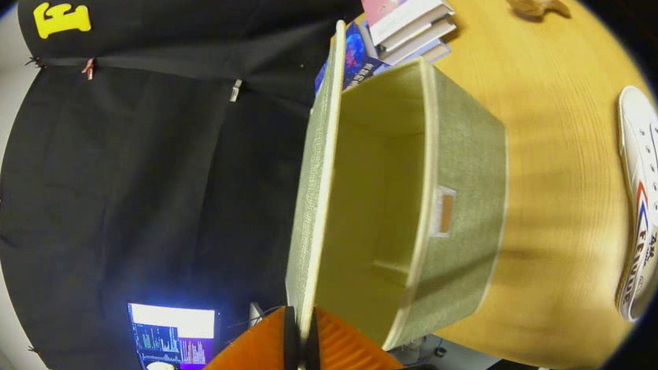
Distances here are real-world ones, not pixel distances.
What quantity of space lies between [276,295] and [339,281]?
781mm

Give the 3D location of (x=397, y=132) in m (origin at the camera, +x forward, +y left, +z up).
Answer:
(0.399, -0.111, 0.097)

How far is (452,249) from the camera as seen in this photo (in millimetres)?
187

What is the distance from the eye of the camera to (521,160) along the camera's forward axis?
251mm

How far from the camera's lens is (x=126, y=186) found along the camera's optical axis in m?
0.770

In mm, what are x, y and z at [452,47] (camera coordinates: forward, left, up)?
(349, -220, 275)

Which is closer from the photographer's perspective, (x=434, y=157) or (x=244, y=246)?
(x=434, y=157)

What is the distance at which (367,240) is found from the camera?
0.408 meters

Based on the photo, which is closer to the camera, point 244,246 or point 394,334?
point 394,334

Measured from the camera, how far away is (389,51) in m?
0.377

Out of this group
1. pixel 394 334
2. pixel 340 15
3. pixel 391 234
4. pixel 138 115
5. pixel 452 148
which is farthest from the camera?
pixel 138 115

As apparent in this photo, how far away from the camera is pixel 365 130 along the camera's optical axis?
394 mm

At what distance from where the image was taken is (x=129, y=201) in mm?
773

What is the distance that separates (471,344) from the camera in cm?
23.8

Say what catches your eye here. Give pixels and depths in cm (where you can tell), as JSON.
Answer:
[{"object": "lid", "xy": [316, 178]}, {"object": "lit screen", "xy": [174, 351], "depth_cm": 64.9}, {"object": "green fabric box", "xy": [462, 201], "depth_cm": 19.5}, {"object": "black cloth wall", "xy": [131, 186], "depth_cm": 78.1}]

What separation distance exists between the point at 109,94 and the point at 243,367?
122.2 centimetres

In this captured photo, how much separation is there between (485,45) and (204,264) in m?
1.133

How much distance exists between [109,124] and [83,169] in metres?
0.238
